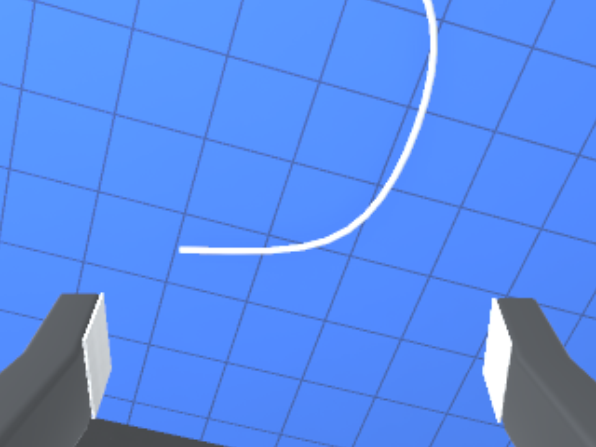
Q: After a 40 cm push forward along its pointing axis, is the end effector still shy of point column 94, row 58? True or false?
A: false
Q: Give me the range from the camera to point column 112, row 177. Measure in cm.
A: roughly 49.4 cm
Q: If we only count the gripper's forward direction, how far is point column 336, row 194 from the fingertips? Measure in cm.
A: roughly 29.6 cm
